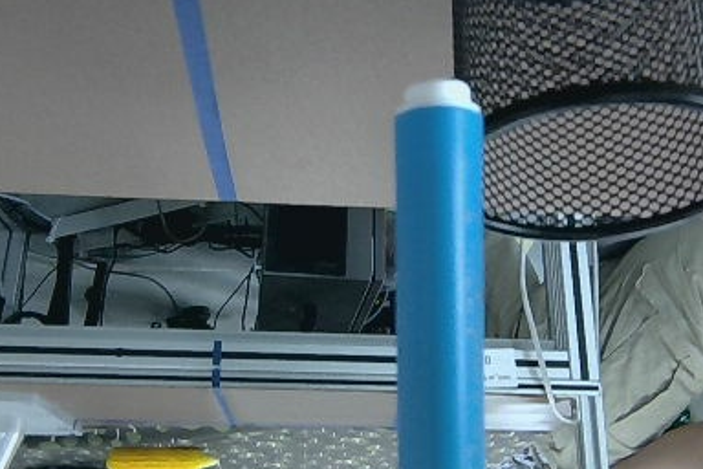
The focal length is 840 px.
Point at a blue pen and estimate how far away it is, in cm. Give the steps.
Pixel: (442, 367)
Edges: (397, 388), (483, 388)
Size in pixels = 483 - 397 = 86 px
Physical size ~ 1.4 cm
Depth = focal length * physical size / size in pixels = 840 * 1.4 / 86 = 13.7 cm
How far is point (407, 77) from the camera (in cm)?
37.0
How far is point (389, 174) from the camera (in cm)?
45.6
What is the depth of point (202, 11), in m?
0.328
